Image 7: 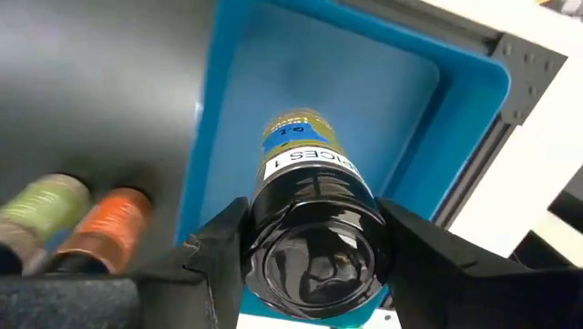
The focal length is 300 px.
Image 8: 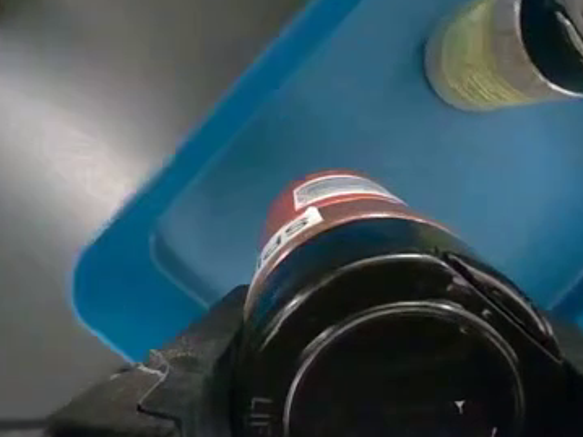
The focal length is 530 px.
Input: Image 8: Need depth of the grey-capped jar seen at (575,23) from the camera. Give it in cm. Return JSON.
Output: {"answer_cm": 12.6}
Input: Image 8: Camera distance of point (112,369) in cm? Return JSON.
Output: {"answer_cm": 24.6}
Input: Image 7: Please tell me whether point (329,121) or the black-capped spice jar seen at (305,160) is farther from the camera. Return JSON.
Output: {"answer": "point (329,121)"}
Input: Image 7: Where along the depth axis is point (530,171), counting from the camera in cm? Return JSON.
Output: {"answer_cm": 28.5}
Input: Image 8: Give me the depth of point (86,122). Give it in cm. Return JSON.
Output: {"answer_cm": 22.9}
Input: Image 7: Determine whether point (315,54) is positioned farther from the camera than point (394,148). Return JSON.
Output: {"answer": false}
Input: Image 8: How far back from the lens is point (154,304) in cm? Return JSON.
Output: {"answer_cm": 21.2}
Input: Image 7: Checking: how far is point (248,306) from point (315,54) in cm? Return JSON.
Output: {"answer_cm": 22.5}
